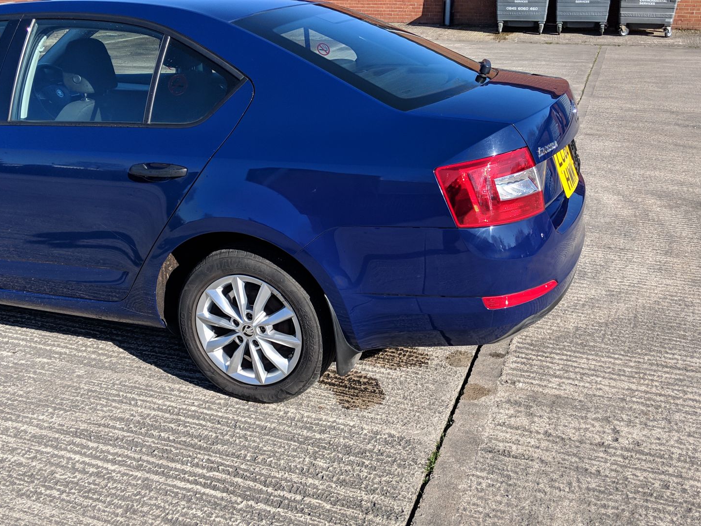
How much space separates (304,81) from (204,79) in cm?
44

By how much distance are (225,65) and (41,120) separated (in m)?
0.95

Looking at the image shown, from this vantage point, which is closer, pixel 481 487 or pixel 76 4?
pixel 481 487

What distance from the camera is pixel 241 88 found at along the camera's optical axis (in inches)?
117

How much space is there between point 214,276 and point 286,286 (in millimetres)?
323

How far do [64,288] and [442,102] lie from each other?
74.0 inches

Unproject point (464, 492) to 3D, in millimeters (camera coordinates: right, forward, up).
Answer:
(395, 2659, -795)

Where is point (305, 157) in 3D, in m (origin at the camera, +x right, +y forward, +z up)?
(-0.16, 2.79, 0.38)

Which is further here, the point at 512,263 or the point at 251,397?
the point at 251,397

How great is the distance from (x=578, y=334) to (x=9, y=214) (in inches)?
106

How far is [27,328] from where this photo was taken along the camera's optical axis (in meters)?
4.00

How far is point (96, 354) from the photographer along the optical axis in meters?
3.70

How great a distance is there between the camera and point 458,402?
3.20 meters

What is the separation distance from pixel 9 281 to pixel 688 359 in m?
3.14

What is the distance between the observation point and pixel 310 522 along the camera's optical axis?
2.55 meters

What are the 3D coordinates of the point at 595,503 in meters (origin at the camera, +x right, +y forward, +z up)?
(0.82, 2.58, -0.81)

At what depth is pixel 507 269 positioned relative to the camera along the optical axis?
2.74 m

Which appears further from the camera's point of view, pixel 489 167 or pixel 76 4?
pixel 76 4

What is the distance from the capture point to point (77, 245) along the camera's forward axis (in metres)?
3.30

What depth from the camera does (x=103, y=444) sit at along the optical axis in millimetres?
3012

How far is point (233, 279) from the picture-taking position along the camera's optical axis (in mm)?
3045
